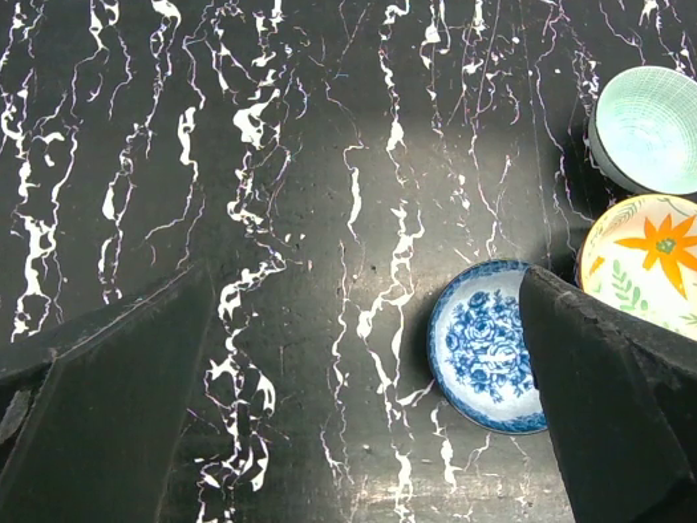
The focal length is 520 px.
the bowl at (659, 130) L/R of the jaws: Right
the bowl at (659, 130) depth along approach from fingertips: 0.253 meters
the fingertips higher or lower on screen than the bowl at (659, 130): Lower
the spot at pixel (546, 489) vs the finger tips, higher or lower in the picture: Lower
